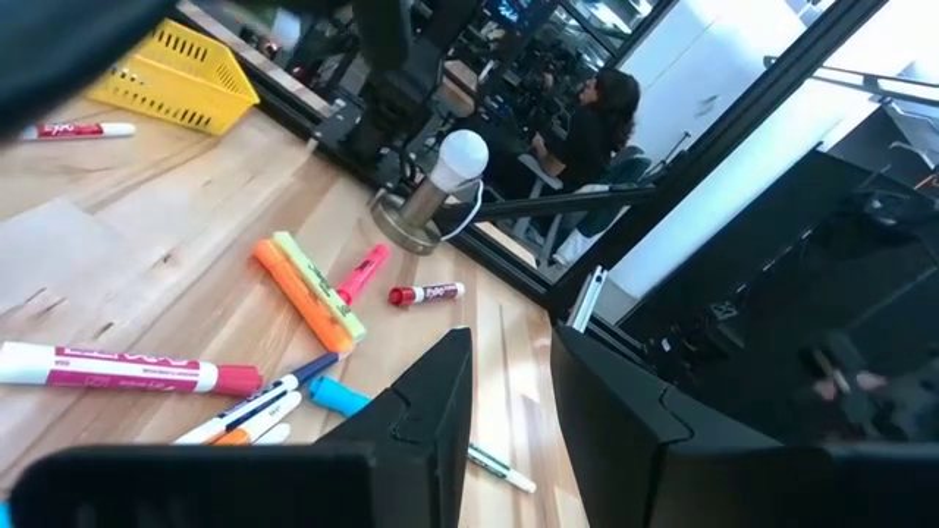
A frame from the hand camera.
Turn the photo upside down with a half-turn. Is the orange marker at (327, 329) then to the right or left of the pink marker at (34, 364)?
Left

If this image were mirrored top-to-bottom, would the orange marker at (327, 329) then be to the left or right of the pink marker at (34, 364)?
Right

